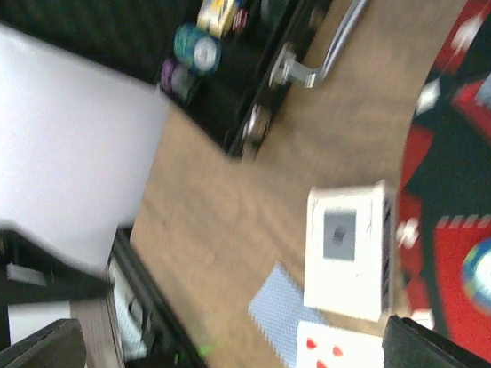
[request] So how long's the white card box?
(A) 0.8 inches
(B) 1.7 inches
(C) 3.7 inches
(D) 0.4 inches
[reply] (C) 3.7 inches
[request] How much is the width of the white card box?
(A) 0.7 inches
(B) 1.3 inches
(C) 2.6 inches
[reply] (C) 2.6 inches
[request] Which is further into the scene, the white card box or the black hinged case?
(A) the black hinged case
(B) the white card box
[reply] (A) the black hinged case
